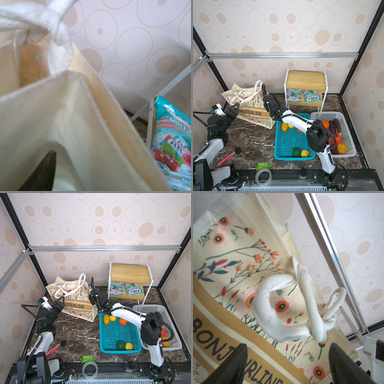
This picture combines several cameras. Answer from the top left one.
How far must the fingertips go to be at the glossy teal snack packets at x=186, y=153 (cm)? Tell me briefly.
The distance from the fingertips to the glossy teal snack packets at x=186, y=153 is 17.4 cm.

